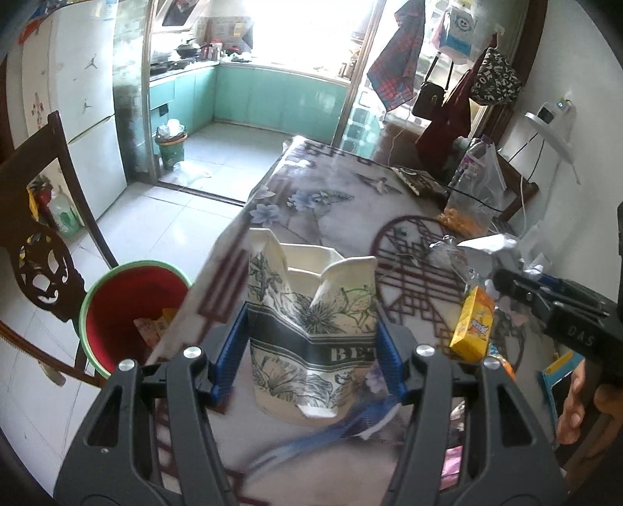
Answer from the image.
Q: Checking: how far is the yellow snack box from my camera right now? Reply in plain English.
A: Estimated at 301 millimeters.
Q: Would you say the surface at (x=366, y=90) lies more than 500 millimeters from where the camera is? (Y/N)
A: Y.
